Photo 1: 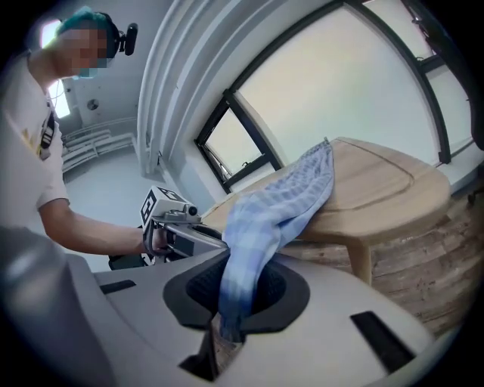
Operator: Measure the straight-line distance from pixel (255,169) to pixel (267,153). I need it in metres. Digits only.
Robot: 0.27
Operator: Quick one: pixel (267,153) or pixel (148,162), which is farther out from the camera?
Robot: pixel (148,162)
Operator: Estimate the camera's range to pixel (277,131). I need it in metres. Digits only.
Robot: 1.07
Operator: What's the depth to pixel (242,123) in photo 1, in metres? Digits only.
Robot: 1.14
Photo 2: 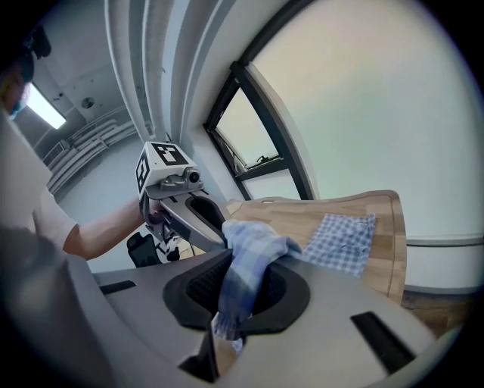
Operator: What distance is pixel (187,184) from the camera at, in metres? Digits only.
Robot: 0.17
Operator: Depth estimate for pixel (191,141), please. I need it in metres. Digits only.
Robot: 1.40
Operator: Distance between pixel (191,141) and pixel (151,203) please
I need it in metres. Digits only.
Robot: 1.53
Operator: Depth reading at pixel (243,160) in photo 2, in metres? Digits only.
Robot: 1.54
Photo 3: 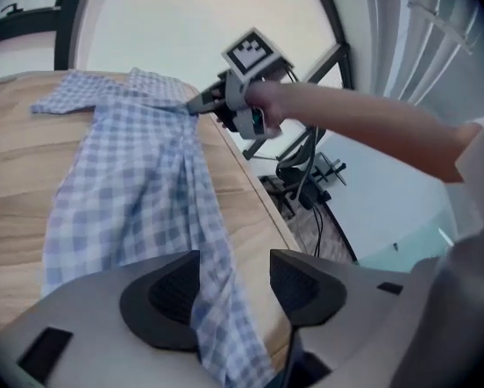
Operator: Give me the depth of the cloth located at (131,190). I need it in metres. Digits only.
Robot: 0.12
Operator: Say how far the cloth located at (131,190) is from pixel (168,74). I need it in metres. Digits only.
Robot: 0.85
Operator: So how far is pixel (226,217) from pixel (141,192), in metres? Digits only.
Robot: 0.12
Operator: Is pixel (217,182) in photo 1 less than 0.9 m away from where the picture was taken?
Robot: no
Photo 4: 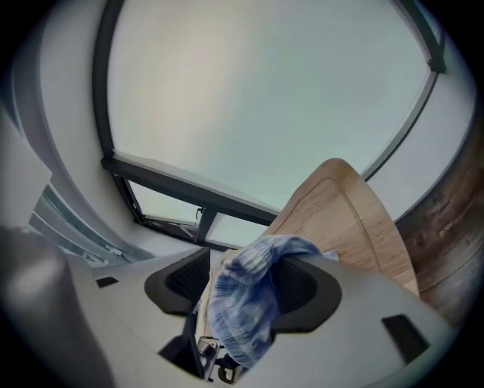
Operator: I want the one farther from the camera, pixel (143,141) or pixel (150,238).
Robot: pixel (150,238)
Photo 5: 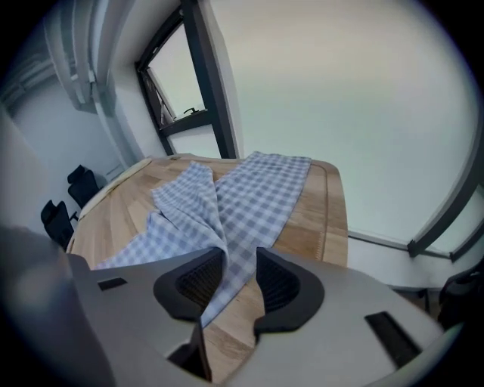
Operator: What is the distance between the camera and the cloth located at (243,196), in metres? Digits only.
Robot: 0.22
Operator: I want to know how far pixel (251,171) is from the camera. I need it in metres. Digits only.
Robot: 0.28
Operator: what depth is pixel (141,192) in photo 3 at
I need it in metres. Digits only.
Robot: 0.13
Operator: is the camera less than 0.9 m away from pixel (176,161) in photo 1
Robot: no
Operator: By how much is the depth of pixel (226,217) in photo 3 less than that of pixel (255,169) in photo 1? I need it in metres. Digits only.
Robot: 1.16
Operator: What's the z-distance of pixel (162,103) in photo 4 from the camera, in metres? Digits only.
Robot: 0.39
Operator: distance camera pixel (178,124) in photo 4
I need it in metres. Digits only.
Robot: 0.46
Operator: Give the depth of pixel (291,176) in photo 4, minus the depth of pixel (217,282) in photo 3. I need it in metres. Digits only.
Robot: 0.50
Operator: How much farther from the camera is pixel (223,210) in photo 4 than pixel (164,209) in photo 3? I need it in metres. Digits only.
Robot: 0.59
